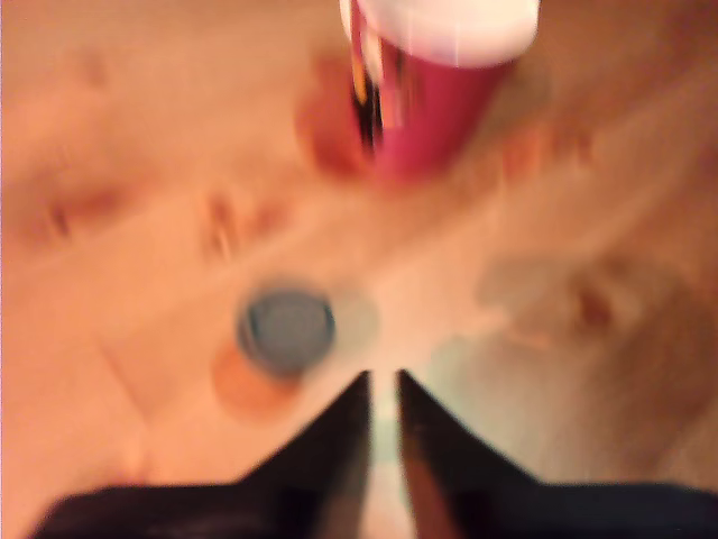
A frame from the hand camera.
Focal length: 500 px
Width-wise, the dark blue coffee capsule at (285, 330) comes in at 4 cm.
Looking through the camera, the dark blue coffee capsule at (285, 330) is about 22 cm away.
